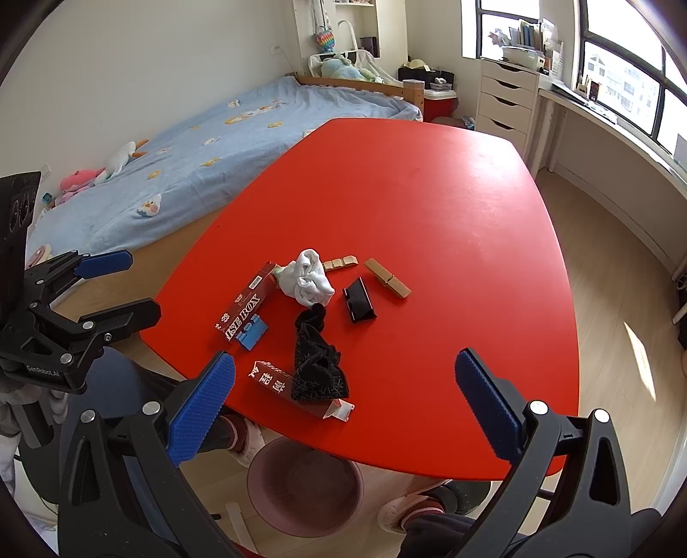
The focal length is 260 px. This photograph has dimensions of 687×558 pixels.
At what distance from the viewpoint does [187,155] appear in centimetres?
85.4

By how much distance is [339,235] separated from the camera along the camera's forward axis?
13.28 inches

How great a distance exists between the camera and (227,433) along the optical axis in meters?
0.434

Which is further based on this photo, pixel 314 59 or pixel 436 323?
pixel 314 59

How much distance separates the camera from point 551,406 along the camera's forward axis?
0.549 ft

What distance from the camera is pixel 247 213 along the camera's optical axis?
1.295 feet

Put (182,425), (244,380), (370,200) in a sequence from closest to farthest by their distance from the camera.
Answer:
(182,425) → (244,380) → (370,200)

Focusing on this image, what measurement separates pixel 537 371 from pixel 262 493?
0.504 meters

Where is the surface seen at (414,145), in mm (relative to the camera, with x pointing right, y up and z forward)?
(155, 285, 505)

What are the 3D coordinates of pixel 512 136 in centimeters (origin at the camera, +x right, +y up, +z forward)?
(92.1, 77.1, 106.9)

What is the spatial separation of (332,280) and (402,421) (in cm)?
16.3

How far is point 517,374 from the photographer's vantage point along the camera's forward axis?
19.7cm

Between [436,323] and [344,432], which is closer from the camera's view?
[344,432]

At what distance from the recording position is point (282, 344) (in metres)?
0.246

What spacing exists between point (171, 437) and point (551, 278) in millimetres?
376

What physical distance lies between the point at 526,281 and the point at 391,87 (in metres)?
1.008

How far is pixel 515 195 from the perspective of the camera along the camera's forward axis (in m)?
0.370

